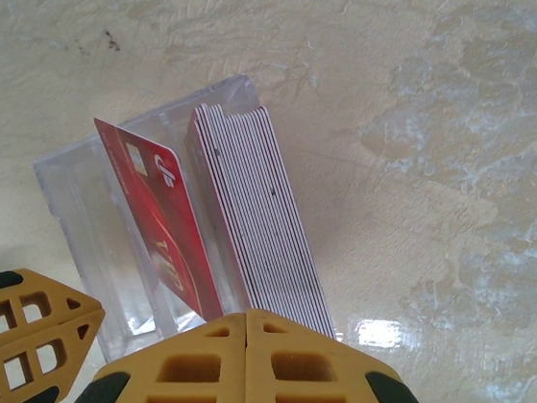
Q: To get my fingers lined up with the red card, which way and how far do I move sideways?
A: 0.032 metres to the left.
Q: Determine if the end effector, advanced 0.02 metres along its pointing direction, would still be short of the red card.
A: Yes.
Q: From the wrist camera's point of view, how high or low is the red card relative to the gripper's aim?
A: 0.027 metres up.
